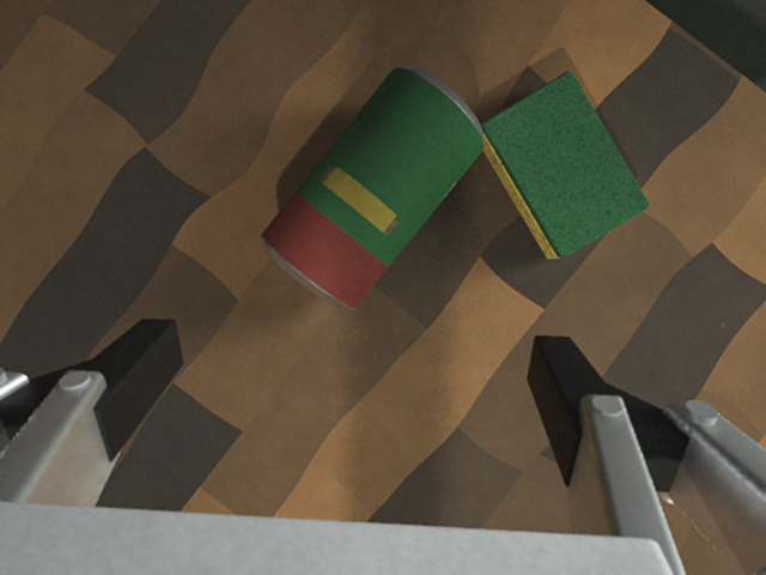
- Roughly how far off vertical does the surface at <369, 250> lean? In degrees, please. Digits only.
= 50
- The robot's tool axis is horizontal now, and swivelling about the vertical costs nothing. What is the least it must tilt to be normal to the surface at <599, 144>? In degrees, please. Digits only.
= 90
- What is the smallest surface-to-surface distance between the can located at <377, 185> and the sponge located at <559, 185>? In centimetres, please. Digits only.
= 0.6
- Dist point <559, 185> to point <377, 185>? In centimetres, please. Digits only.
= 10.9
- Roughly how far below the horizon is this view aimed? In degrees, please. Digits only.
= 88
